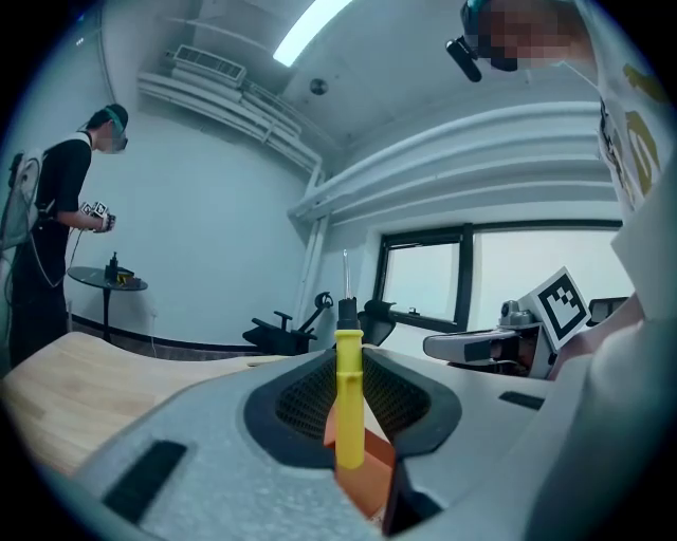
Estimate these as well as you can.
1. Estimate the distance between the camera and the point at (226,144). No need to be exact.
5 ft
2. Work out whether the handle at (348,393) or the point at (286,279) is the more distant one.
the point at (286,279)
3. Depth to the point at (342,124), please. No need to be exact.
6 ft
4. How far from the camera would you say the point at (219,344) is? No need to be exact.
5 ft
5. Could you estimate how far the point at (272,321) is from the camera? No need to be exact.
7 ft
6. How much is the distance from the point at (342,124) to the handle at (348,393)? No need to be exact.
9 ft
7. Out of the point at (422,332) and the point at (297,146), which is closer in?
the point at (422,332)
